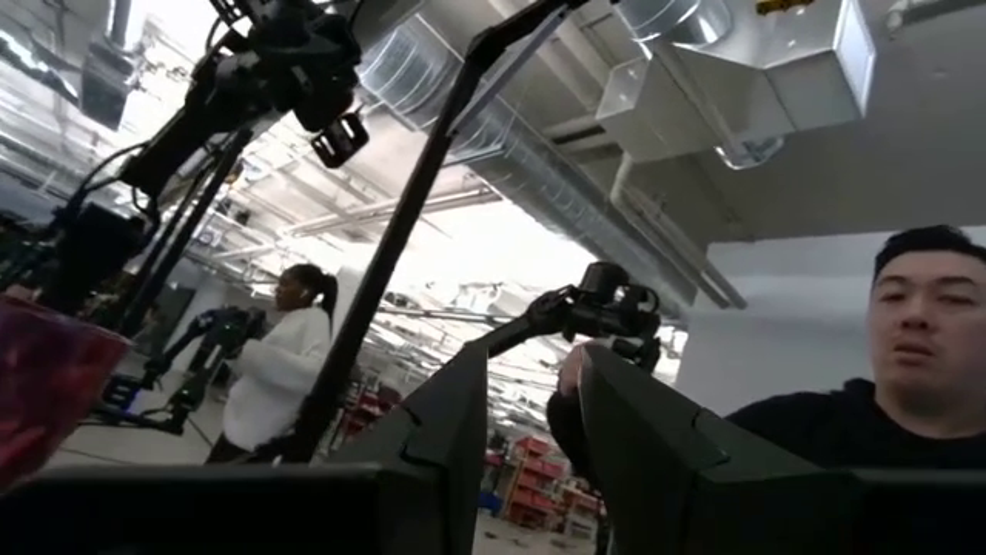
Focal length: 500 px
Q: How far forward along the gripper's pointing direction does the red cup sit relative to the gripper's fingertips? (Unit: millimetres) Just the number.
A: 141
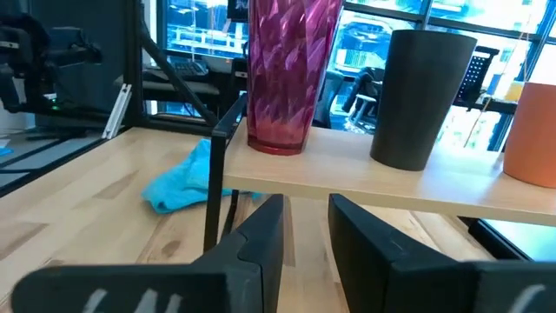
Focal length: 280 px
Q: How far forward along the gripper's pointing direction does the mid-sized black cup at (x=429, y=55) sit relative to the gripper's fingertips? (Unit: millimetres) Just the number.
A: 160
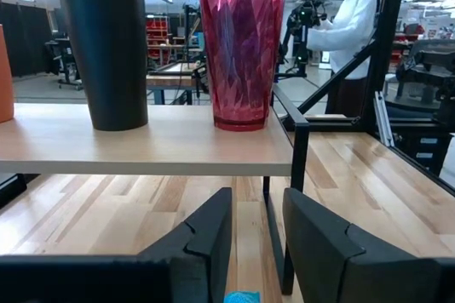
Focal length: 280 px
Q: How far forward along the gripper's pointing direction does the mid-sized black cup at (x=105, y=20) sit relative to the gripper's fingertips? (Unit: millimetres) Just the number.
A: 172
